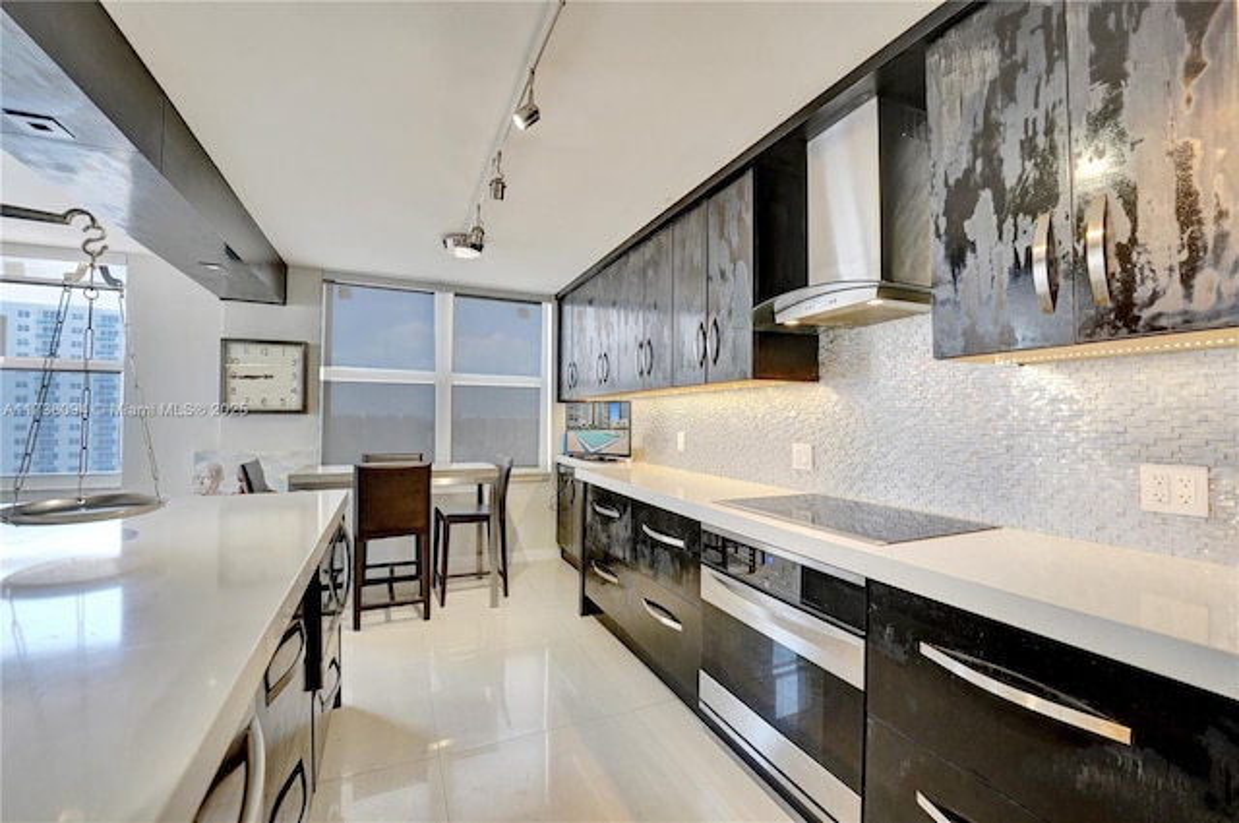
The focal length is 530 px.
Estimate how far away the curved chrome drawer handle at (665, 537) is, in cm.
228.9
